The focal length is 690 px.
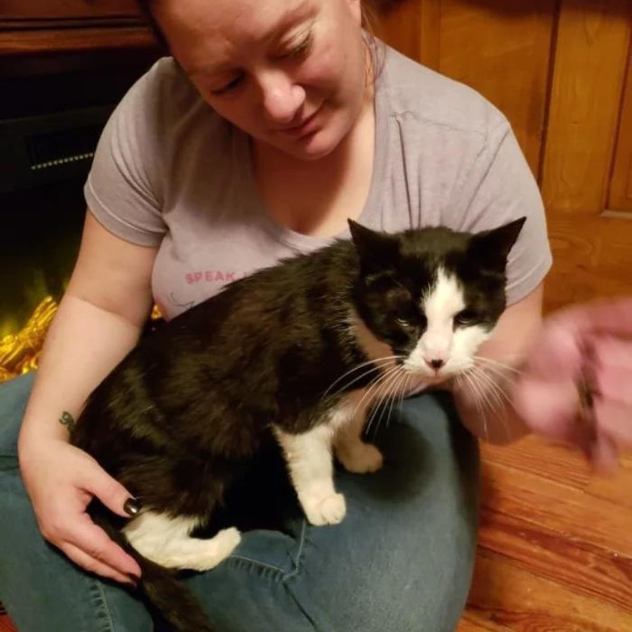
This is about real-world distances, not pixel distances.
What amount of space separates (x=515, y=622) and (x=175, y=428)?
0.76 meters

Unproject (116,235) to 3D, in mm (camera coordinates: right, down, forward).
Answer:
(-329, -132, 1131)

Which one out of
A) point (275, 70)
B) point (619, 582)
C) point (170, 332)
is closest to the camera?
point (275, 70)

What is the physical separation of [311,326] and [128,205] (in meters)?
0.38

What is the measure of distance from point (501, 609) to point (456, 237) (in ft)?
2.64

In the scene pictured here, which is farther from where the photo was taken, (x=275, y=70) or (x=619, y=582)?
(x=619, y=582)

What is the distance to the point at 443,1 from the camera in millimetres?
1729

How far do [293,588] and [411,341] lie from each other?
396 mm

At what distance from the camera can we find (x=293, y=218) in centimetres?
107

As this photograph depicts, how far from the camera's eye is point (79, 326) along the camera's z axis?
1.16 meters

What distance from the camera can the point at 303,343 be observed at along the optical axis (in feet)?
3.17

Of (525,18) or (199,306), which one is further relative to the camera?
(525,18)

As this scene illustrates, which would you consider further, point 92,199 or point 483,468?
point 483,468

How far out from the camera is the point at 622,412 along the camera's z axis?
0.68 meters

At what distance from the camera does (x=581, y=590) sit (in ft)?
4.36

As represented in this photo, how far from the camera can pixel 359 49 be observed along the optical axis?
0.95 m

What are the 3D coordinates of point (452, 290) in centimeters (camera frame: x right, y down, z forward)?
(17, -3, 84)

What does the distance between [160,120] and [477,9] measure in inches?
39.8

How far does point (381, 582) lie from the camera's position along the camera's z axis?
964 mm

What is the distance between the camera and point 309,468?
1.01 metres

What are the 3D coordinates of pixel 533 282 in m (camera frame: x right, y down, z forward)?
(0.32, -0.05, 1.01)

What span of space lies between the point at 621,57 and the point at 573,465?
96 cm

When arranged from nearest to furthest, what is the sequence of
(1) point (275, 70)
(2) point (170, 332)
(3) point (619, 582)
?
(1) point (275, 70), (2) point (170, 332), (3) point (619, 582)
